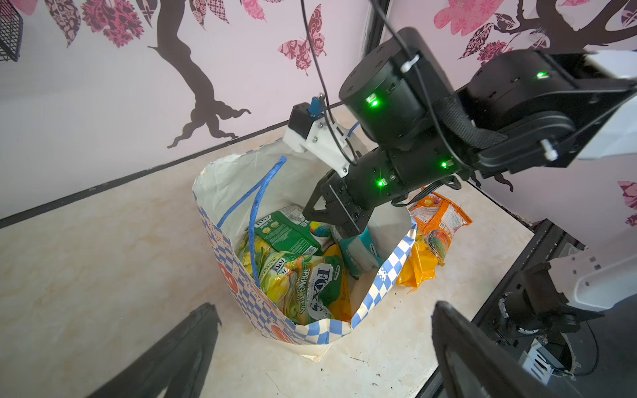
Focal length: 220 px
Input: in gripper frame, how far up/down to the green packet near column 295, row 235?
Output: 0.200 m down
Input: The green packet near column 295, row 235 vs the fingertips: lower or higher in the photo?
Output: Higher
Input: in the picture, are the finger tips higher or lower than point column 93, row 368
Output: Higher
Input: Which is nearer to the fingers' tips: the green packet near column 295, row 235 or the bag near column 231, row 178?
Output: The bag
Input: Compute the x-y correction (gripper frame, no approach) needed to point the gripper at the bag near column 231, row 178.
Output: 0.128 m left; 0.044 m down
